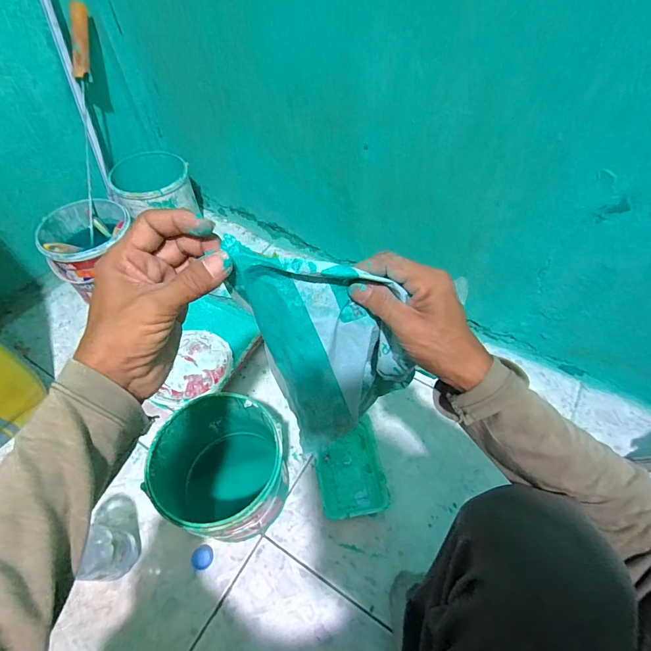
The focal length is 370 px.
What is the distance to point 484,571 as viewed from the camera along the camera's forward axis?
0.855 feet

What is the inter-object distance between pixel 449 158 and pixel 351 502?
24.05 inches

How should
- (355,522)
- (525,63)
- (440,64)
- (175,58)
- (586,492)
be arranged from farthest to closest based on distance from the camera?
(175,58), (355,522), (440,64), (525,63), (586,492)

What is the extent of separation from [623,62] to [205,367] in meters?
0.778

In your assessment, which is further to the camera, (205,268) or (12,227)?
(12,227)

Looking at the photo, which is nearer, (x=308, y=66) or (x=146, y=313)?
(x=146, y=313)

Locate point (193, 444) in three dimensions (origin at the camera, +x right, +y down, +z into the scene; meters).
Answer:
(-0.222, 0.200, 0.630)

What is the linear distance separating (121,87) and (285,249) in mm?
532

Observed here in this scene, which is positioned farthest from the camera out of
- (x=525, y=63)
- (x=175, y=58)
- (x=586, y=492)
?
(x=175, y=58)

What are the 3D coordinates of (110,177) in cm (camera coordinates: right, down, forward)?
(-53.4, -36.7, 92.7)

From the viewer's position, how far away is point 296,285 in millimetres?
292

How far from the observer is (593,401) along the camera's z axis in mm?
760

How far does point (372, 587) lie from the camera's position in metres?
0.585

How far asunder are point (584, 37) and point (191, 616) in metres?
0.936

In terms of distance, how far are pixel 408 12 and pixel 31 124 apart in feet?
2.502

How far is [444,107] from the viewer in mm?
580

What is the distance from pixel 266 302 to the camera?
0.949 ft

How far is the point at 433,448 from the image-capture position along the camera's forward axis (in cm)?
70.7

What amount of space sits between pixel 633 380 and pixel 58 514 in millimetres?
927

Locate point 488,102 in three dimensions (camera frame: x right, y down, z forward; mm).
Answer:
(237, -322, 542)

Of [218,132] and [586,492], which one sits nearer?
[586,492]

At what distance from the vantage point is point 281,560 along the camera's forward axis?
23.75 inches

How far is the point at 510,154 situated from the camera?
1.874 feet
